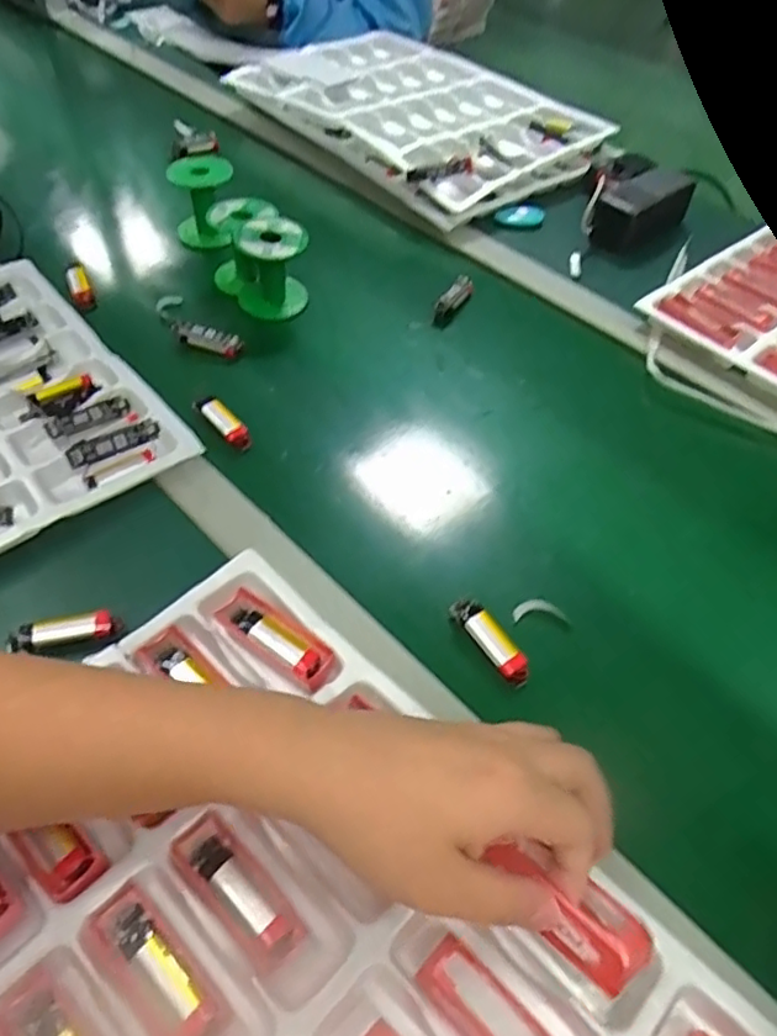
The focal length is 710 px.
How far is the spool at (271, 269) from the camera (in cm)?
69.8
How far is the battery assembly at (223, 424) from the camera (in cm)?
58.8
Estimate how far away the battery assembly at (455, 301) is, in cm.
72.6
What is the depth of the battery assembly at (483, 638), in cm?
46.7
